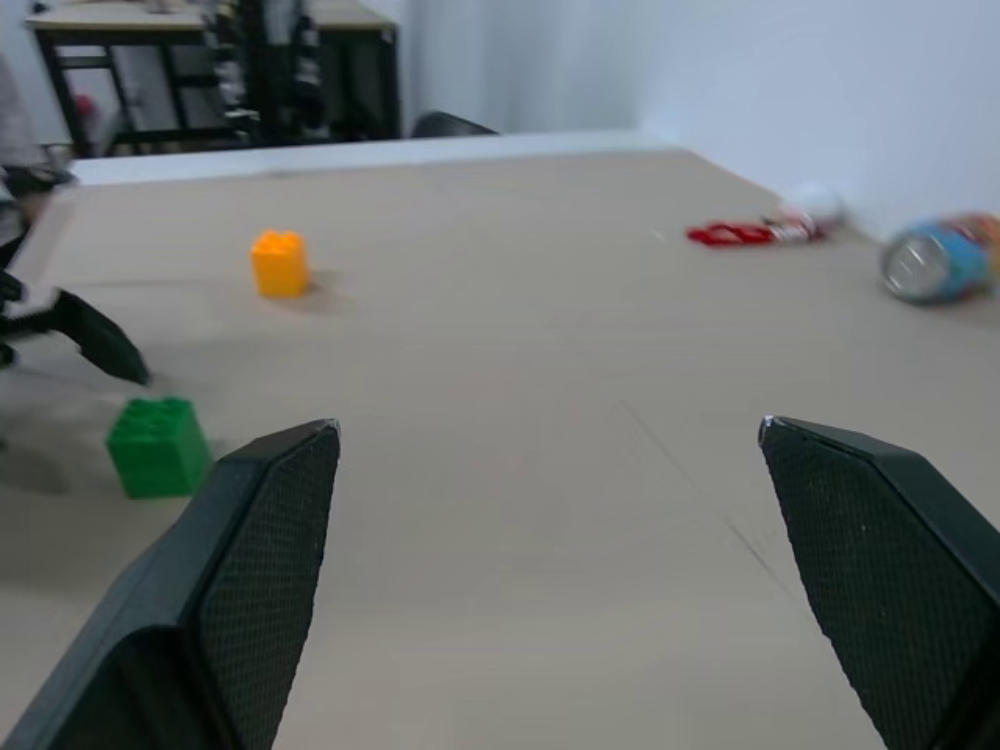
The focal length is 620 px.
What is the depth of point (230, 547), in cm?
6.2
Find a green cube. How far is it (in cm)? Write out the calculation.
Location: (158, 449)
Edge pixels: (140, 400), (175, 496)
Size in pixels = √((175 - 140)² + (496 - 400)²) = 102 px
True size ≈ 4.8 cm
Distance from the camera = focal length × true size / size in pixels = 620 × 4.8 / 102 = 29.2 cm
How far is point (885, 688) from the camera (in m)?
0.071
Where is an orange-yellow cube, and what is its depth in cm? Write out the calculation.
Location: (278, 250)
Edge pixels: (280, 233), (280, 296)
Size in pixels = 296 - 233 = 63 px
True size ≈ 4.5 cm
Distance from the camera = focal length × true size / size in pixels = 620 × 4.5 / 63 = 44.3 cm
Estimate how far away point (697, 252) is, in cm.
55.8
